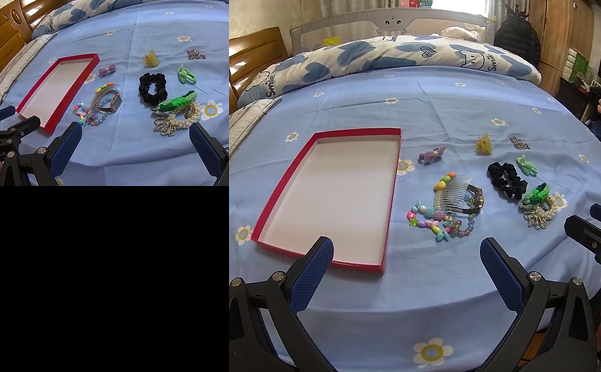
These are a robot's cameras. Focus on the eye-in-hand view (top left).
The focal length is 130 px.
If you measured from the camera, would the black scrunchie at (153, 88) or the point at (164, 8) be closer? Reply in plain English. -> The black scrunchie at (153, 88) is in front.
Give me the direct distance from the point at (163, 138) to the black scrunchie at (153, 88). I need it in meters. Reply in plain English. -> Looks like 0.116 m.
Would you say the point at (161, 98) lies more than 0.5 m from where the camera is? Answer yes or no. -> No
Identify the one closer to the camera: the point at (163, 138) or the point at (110, 138). Reply in plain English. -> The point at (163, 138) is closest.
Is distance camera to the point at (110, 102) smaller than 0.1 m? Answer yes or no. -> No
Depth-wise, the point at (54, 136) or the point at (50, 51): which comes first? Reply in plain English. -> The point at (54, 136), it seems.
